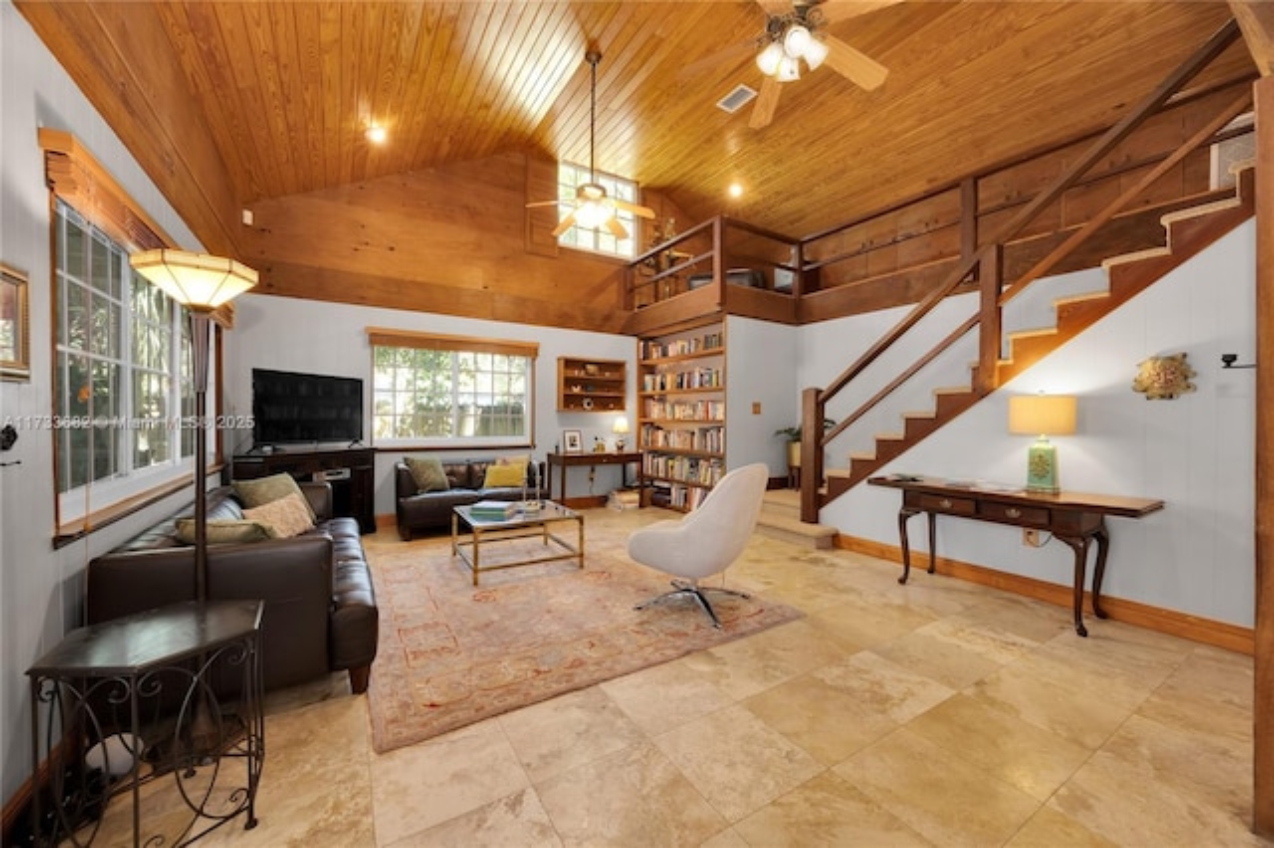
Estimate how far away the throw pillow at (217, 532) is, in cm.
210.8
